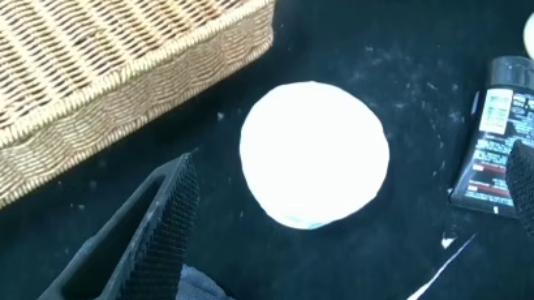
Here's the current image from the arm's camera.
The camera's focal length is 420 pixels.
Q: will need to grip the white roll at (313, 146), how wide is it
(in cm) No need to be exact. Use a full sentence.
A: A gripper closing on the white roll at (313, 146) needs an opening of about 10 cm.
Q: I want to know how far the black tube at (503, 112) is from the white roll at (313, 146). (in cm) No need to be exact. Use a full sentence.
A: The black tube at (503, 112) and the white roll at (313, 146) are 16 cm apart.
